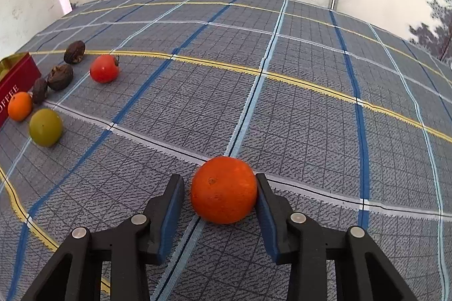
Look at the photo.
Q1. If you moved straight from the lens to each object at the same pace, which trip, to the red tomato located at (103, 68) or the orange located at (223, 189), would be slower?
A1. The red tomato

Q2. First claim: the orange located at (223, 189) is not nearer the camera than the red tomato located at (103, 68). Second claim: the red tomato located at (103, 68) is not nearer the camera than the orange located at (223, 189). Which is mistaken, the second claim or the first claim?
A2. The first claim

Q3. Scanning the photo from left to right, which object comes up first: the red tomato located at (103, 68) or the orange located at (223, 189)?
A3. The red tomato

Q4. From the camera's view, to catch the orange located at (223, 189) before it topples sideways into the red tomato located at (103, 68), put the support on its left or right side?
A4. Left

